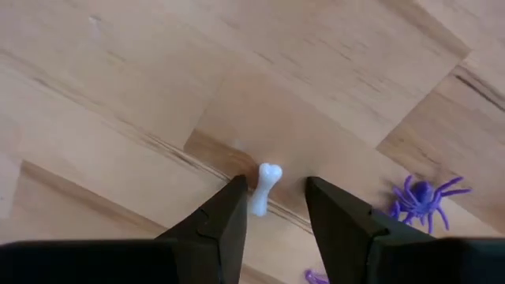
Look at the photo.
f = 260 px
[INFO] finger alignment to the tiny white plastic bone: left: 5 mm, up: 8 mm
